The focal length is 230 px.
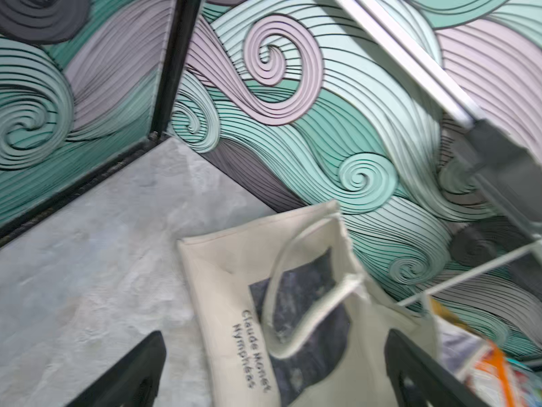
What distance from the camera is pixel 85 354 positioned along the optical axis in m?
0.255

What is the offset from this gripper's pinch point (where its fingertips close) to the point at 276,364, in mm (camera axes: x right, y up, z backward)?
(7, -162, -229)

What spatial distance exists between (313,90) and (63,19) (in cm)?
35.9

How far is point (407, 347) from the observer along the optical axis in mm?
77

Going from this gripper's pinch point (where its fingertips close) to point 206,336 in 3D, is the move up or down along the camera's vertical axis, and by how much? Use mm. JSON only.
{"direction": "down", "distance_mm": 123}

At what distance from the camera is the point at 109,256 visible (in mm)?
324

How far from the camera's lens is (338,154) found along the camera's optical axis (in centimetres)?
49.9

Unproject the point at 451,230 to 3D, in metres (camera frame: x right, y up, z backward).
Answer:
(0.423, -0.058, -0.520)

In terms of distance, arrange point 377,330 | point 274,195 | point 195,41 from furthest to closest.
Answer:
point 274,195
point 195,41
point 377,330

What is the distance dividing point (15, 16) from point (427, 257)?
78.4cm

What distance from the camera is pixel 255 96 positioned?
1.582ft

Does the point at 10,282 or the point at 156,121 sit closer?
the point at 10,282

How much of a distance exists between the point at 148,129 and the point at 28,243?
274 millimetres

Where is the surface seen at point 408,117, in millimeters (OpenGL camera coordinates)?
(258, 151, -423)

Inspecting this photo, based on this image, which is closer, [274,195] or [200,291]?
[200,291]

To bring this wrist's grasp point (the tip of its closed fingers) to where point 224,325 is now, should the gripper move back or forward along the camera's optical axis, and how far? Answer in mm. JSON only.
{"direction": "forward", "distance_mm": 234}

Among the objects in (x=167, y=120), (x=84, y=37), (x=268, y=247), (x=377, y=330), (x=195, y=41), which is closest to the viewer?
(x=377, y=330)

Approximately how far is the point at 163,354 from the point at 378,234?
0.587 m

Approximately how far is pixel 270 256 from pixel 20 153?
1.141 ft

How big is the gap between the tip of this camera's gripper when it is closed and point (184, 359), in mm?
275

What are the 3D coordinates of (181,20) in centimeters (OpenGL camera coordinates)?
(-14.8, 28.5, -38.8)

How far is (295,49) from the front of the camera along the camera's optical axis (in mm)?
416

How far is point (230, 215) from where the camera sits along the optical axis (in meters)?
0.476

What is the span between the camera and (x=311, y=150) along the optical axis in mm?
511

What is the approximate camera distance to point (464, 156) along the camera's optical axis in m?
0.361

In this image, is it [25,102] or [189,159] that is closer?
[25,102]

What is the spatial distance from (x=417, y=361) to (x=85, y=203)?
435 millimetres
